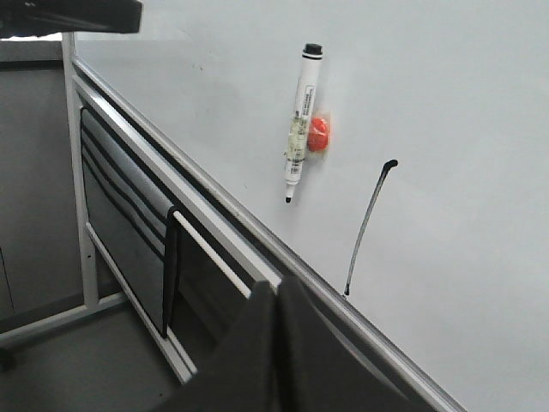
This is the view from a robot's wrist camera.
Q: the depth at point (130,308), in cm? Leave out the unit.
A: 132.8
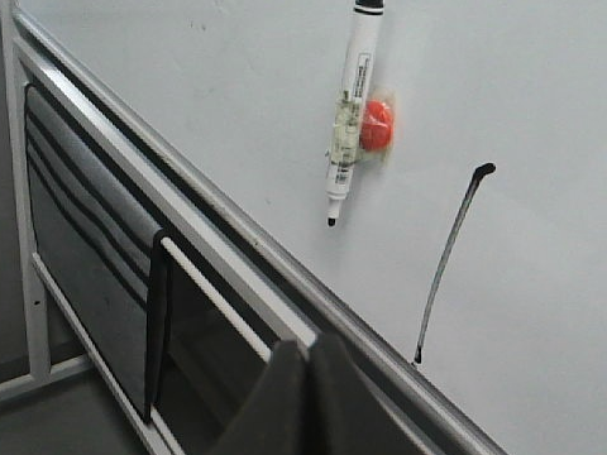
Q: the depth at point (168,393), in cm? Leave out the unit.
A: 73.9
